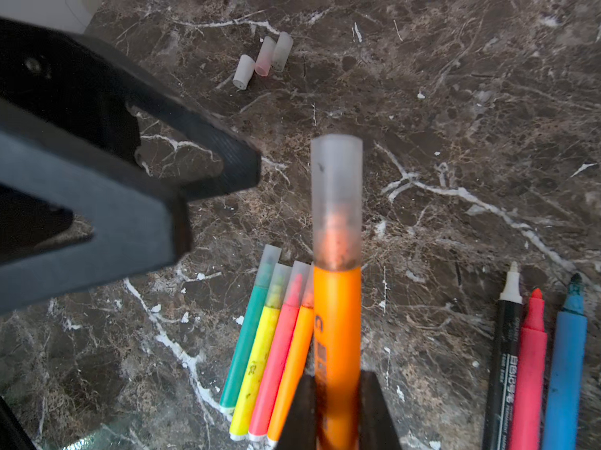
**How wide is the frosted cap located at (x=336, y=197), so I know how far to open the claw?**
1.5 cm.

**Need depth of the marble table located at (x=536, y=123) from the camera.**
21.2 cm.

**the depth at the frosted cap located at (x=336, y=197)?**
7.5 cm.

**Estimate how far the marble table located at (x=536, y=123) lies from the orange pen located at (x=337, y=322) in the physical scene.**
23.2 cm.

